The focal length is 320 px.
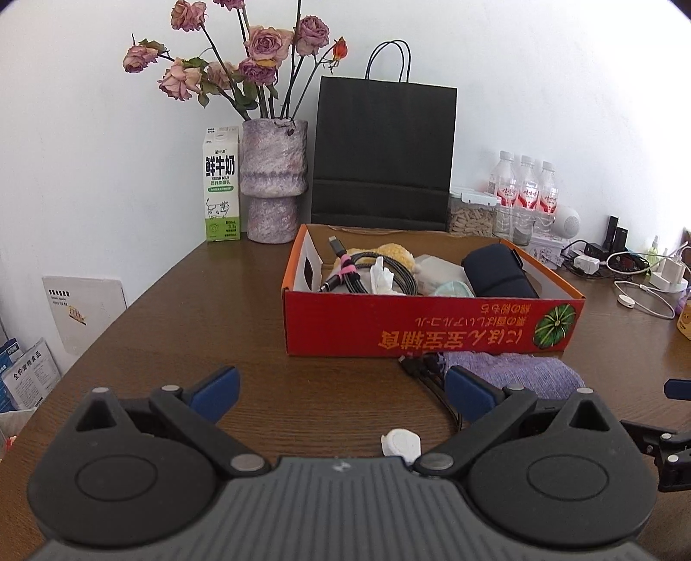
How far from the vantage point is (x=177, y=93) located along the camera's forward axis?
0.39 metres

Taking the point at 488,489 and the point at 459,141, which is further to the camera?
the point at 459,141

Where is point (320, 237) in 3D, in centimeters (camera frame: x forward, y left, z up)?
(48.0, 3.4, 7.6)

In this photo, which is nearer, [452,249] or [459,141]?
[452,249]

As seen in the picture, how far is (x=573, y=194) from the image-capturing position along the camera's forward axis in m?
0.65

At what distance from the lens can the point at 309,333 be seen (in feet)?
0.94

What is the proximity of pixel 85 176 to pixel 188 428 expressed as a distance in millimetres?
947

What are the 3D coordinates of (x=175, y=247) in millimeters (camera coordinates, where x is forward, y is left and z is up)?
(730, 420, 103)

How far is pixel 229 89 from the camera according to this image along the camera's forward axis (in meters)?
0.51

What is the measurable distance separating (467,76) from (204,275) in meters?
0.67

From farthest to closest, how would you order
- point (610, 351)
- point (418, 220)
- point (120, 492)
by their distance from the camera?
point (418, 220) > point (610, 351) > point (120, 492)

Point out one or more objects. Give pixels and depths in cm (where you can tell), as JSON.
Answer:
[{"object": "white cap", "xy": [400, 443], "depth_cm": 19.6}, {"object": "purple pouch", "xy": [514, 374], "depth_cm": 21.8}, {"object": "black cable", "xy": [432, 384]}]

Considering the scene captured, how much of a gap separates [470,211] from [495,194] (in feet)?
0.34

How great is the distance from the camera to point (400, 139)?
0.53 metres

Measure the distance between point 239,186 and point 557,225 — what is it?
72.2 cm

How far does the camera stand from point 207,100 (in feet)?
1.48

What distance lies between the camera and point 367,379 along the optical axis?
0.28 m

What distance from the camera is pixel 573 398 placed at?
7.6 cm
